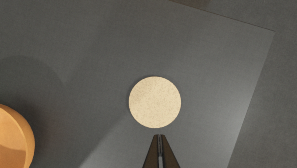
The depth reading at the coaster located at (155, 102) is 10.3 inches.
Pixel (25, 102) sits 10.8 inches from the camera.
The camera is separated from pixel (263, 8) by 32.2 inches.
